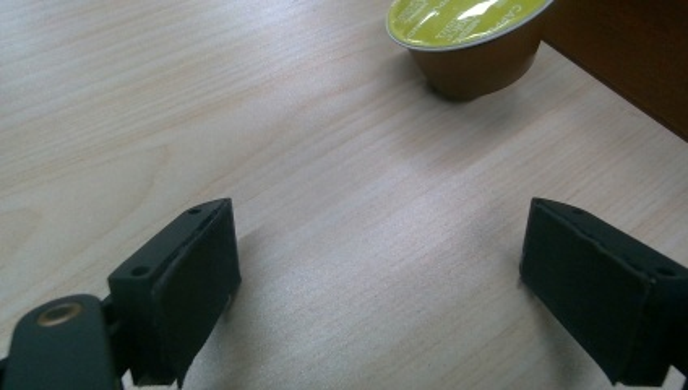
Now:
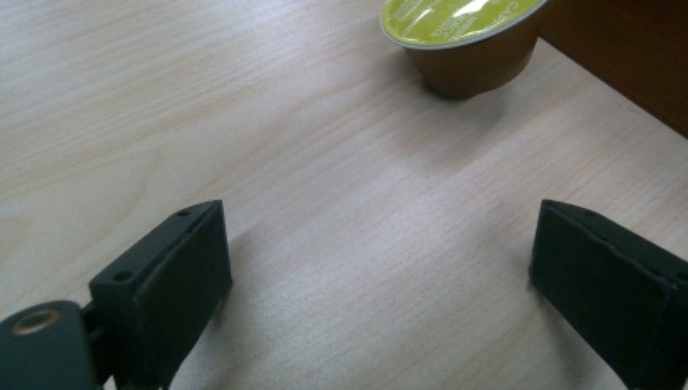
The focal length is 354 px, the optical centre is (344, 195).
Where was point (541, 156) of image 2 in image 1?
[542, 158]
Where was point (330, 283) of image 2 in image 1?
[332, 278]
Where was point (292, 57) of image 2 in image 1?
[299, 57]
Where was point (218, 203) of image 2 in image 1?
[227, 202]
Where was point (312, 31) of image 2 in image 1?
[318, 32]
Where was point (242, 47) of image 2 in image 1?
[250, 47]
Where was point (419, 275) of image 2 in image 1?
[420, 272]
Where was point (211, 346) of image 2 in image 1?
[215, 338]
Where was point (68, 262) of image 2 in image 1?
[78, 253]
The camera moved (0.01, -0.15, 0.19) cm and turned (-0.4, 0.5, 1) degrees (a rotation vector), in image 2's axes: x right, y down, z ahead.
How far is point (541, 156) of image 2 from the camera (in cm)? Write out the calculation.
Match in image 1: (542, 158)
Lens distortion: small
Corrected for the turn = (542, 158) rotated by (0.4, -0.5, -1) degrees = (537, 152)
Disparity in x = 537 - 541 = -4 px, too small to triangulate
Depth ≈ 12.5 cm
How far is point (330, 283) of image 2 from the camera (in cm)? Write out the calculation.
Match in image 1: (332, 278)
Lens distortion: small
Corrected for the turn = (332, 278) rotated by (0.4, -0.5, -1) degrees = (330, 276)
Disparity in y = 276 - 283 = -7 px, too small to triangulate
Depth ≈ 10.6 cm
